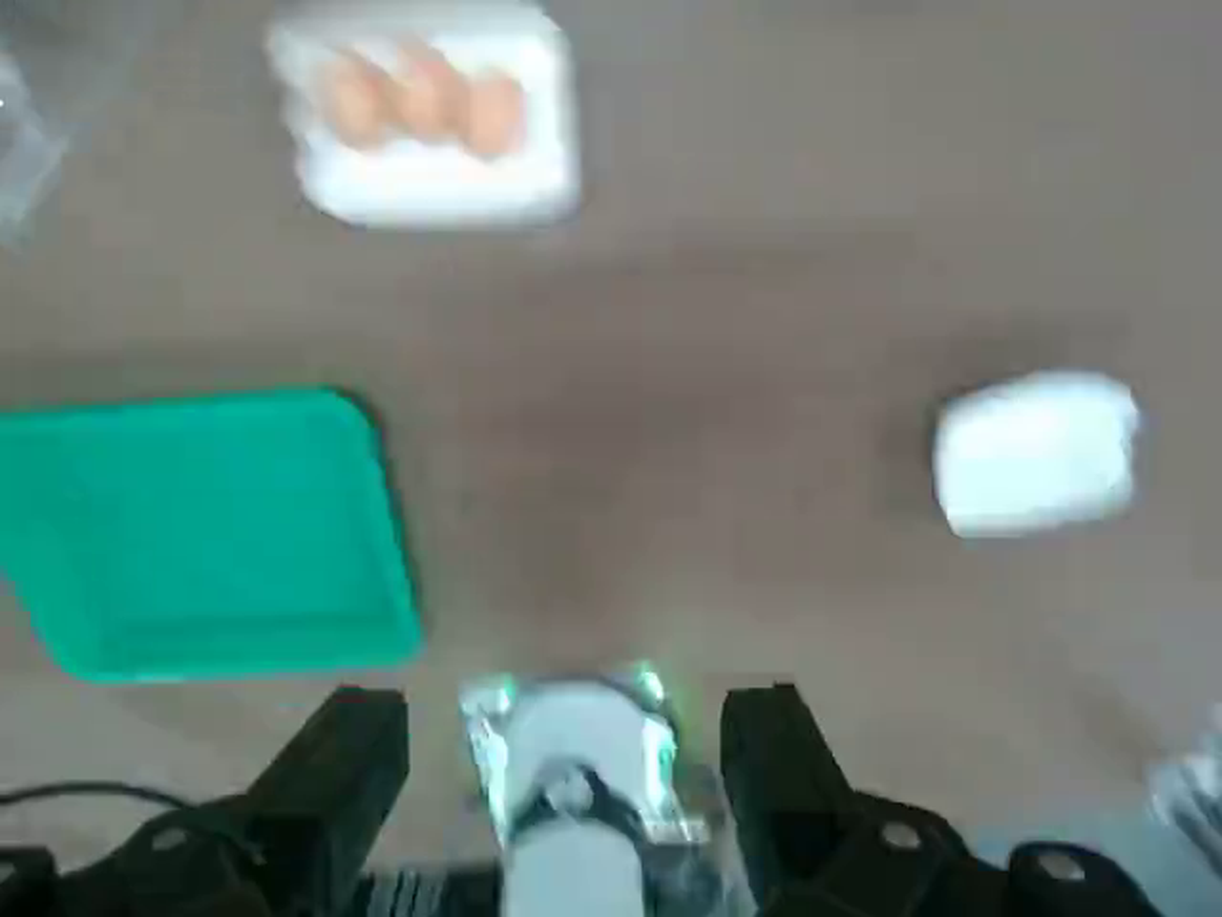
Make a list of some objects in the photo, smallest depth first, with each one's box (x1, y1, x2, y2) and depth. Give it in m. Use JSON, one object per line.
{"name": "brown egg", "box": [391, 40, 468, 141], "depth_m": 0.453}
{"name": "brown egg", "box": [319, 52, 390, 149], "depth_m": 0.455}
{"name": "brown egg", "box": [462, 73, 525, 160], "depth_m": 0.459}
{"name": "white block", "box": [934, 371, 1140, 539], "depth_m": 0.575}
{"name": "green plastic tray", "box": [0, 390, 420, 680], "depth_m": 0.629}

